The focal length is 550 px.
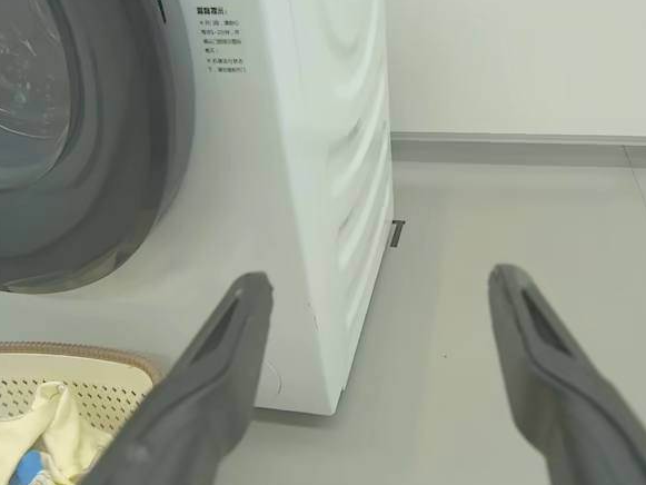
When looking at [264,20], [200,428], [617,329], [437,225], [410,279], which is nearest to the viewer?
[200,428]

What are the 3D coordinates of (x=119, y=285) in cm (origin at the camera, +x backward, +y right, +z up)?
(-57.2, -19.9, -4.2)

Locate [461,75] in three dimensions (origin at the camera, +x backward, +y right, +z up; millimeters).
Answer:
(-988, 255, 307)

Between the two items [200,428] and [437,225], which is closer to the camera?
[200,428]

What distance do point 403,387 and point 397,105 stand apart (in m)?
0.580

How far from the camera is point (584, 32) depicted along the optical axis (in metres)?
0.899

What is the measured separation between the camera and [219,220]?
0.486m

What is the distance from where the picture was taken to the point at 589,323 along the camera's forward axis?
28.35 inches

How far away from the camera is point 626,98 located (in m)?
0.948

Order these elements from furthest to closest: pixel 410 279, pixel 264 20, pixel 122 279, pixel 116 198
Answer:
pixel 410 279, pixel 122 279, pixel 116 198, pixel 264 20

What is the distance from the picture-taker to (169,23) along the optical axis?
0.378 metres

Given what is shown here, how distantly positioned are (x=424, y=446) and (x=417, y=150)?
2.354 ft

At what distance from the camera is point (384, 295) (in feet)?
2.680

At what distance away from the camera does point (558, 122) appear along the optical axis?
3.284ft

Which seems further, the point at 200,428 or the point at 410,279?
the point at 410,279

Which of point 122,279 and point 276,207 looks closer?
point 276,207

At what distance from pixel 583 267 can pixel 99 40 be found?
0.714 meters

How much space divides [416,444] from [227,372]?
0.573 meters

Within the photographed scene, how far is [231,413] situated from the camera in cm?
8.9

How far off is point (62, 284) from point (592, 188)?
2.854 ft

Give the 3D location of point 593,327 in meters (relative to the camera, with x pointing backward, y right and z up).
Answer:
(-0.714, 0.360, -0.115)

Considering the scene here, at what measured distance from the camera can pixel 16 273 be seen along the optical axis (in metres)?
0.538

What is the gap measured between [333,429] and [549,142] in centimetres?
71.1
